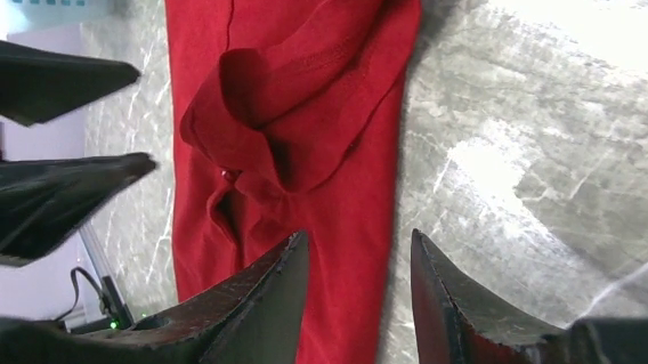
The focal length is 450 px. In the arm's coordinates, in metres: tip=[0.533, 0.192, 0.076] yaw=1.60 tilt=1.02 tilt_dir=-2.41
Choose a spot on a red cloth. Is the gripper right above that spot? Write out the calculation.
Red cloth: at (294, 8)
Where the gripper would land: (460, 215)
Gap right in the image ≈ -0.103 m
Gap up in the image ≈ 0.096 m
Image right, in the arm's axes = (cos(yaw), sin(yaw)) = (cos(1.60), sin(1.60)) = (-0.029, 1.000)
Image up, in the arm's axes = (-sin(yaw), cos(yaw)) = (-1.000, -0.029)
Move = gap right · image right + gap up · image up = -0.103 · (-0.029, 1.000) + 0.096 · (-1.000, -0.029) = (-0.093, -0.106) m
New position = tip + move = (0.533, 0.192) + (-0.093, -0.106) = (0.440, 0.086) m
Length of the move = √((-0.093)² + (-0.106)²) = 0.141 m
Lined up (within 0.02 m)? 0.141 ≥ 0.02, so no
